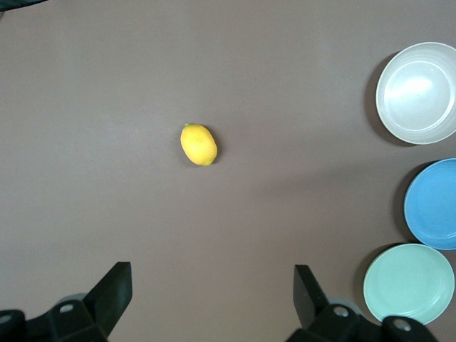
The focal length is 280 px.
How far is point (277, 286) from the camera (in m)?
0.622
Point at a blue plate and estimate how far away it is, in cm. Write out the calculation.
Pixel: (429, 204)
Edge pixels: (429, 166), (429, 246)
Size in pixels = 246 - 166 = 80 px
Physical size ≈ 17.3 cm
Depth = focal length × physical size / size in pixels = 280 × 17.3 / 80 = 60.5 cm
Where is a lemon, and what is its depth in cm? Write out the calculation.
Pixel: (197, 140)
Edge pixels: (189, 123), (207, 165)
Size in pixels = √((207 - 189)² + (165 - 123)²) = 46 px
Physical size ≈ 9.0 cm
Depth = focal length × physical size / size in pixels = 280 × 9.0 / 46 = 54.8 cm
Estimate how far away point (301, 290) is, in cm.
13.3
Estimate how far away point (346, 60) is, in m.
0.561
